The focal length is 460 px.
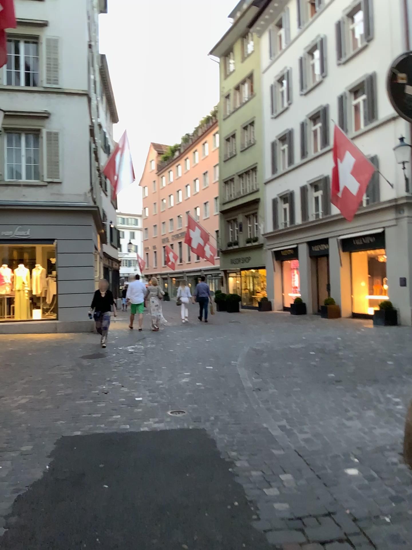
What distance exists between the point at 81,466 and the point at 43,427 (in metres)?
1.08

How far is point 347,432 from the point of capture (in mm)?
3926

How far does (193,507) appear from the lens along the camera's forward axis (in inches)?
108

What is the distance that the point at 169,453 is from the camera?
359 centimetres

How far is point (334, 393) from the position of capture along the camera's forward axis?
4.96 metres

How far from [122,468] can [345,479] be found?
1565 mm

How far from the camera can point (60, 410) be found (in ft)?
15.7

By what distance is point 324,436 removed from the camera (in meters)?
3.89

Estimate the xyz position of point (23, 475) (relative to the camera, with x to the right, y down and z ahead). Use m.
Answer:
(-1.28, 1.45, 3.22)

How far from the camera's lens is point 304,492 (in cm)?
291

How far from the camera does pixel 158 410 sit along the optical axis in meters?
4.81

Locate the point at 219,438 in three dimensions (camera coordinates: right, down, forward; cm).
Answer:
(12, 147, 396)

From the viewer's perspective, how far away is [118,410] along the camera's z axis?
15.8ft

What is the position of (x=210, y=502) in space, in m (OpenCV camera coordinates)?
(0.03, 1.43, 2.79)
